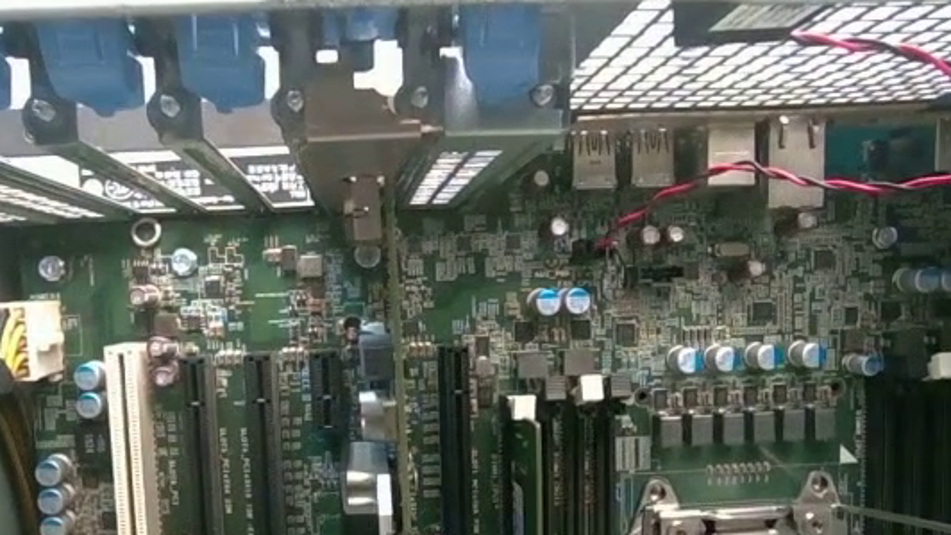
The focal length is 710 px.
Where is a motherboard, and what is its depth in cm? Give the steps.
Pixel: (606, 414)
Endpoints: (37, 393), (862, 429)
Apparent span = sqrt((862 - 37)^2 + (429 - 393)^2) = 826 px
True span: about 27.2 cm
Distance from the camera = focal length * true span / apparent span = 710 * 27.2 / 826 = 23.4 cm
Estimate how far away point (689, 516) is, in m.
0.231
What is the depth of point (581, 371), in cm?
22.7
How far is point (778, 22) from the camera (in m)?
0.092
